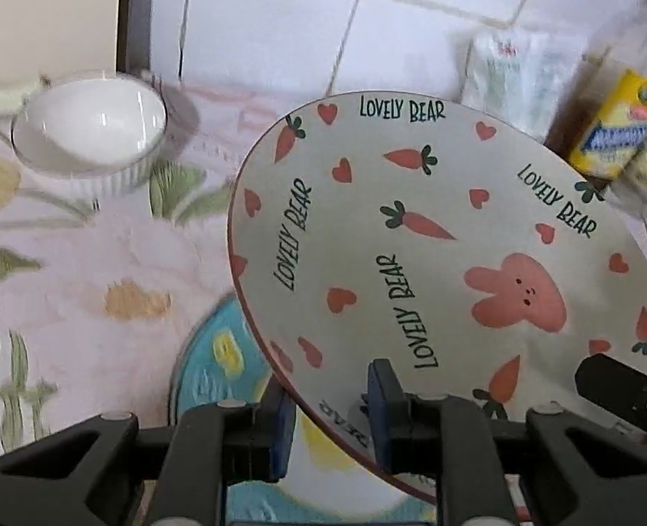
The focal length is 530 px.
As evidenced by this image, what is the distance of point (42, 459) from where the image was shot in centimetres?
7.6

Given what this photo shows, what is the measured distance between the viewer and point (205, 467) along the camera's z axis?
0.250 feet

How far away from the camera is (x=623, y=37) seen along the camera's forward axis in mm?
434

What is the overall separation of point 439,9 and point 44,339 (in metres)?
0.423

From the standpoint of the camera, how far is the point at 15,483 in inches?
2.56

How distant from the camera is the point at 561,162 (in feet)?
0.801

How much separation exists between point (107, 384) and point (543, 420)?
0.277 metres

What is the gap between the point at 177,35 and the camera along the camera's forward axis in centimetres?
45.6

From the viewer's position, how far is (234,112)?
47.8cm

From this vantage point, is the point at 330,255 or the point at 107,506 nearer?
the point at 107,506

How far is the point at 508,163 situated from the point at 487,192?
0.021 meters

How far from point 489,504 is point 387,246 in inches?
5.78

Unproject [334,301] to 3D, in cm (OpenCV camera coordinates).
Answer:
(0.4, 1.3, 18.0)

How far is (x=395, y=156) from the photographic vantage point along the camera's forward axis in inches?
9.06

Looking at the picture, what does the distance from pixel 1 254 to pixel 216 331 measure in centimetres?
18.0

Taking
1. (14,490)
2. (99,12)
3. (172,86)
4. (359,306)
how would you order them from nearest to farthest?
(14,490) → (359,306) → (99,12) → (172,86)

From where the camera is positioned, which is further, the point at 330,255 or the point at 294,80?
the point at 294,80

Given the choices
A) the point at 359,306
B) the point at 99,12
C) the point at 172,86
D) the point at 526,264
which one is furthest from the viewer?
the point at 172,86

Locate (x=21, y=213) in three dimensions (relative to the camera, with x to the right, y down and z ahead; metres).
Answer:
(-0.231, -0.037, 0.358)

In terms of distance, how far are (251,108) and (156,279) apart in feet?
0.700

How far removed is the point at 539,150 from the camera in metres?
0.246

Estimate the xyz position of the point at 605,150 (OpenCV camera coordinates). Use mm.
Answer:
(293, -117, 489)

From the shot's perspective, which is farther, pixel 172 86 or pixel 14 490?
pixel 172 86
